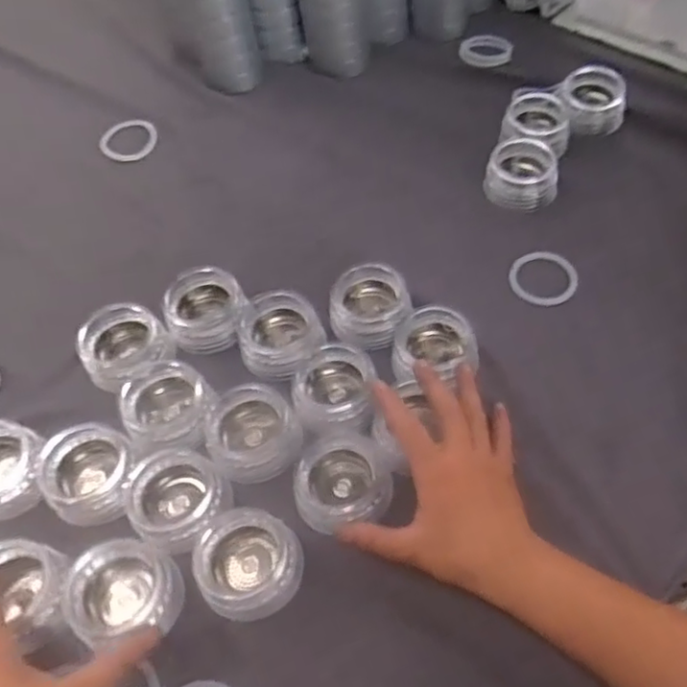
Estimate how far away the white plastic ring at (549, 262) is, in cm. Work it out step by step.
Endpoints: (507, 279), (579, 279)
True size ≈ 5.9 cm
Apparent size = 579 - 507 = 72 px
Focal length ≈ 660 px
Distance = focal length · true size / apparent size = 660 · 5.9 / 72 = 54.1 cm
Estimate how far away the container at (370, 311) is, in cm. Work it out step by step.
Endpoints: (369, 262), (369, 350)
True size ≈ 6.8 cm
Apparent size = 350 - 262 = 88 px
Distance = focal length · true size / apparent size = 660 · 6.8 / 88 = 51.0 cm
